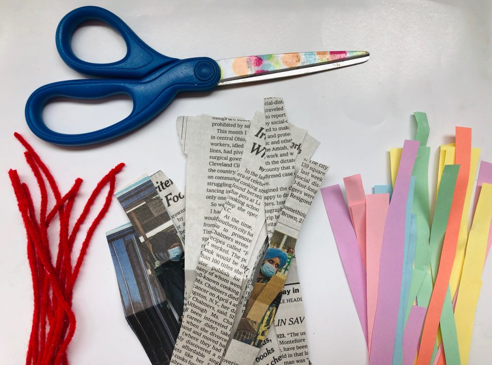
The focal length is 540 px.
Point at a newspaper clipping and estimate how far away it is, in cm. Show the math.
Pixel: (171, 201)
Edge pixels: (158, 171), (184, 241)
Span in the image = √((184 − 158)² + (241 − 171)²) = 75 px
True span ≈ 4.3 cm
Depth = focal length × true span ÷ span in the image = 540 × 4.3 ÷ 75 = 31.0 cm
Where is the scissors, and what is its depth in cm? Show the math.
Pixel: (157, 77)
Edge pixels: (33, 92), (367, 54)
Span in the image = √((367 − 33)² + (92 − 54)²) = 336 px
True span ≈ 19.2 cm
Depth = focal length × true span ÷ span in the image = 540 × 19.2 ÷ 336 = 30.9 cm
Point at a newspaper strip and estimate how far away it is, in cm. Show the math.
Pixel: (287, 182)
Edge pixels: (231, 340), (306, 131)
Span in the image = √((306 − 231)² + (340 − 131)²) = 222 px
True span ≈ 13.0 cm
Depth = focal length × true span ÷ span in the image = 540 × 13.0 ÷ 222 = 31.6 cm
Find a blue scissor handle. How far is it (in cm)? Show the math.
Pixel: (136, 89)
Edge pixels: (28, 122), (218, 72)
Span in the image = √((218 − 28)² + (122 − 72)²) = 196 px
True span ≈ 11.1 cm
Depth = focal length × true span ÷ span in the image = 540 × 11.1 ÷ 196 = 30.6 cm
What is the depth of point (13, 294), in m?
0.299
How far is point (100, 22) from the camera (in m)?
0.320
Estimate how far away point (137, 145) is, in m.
0.313
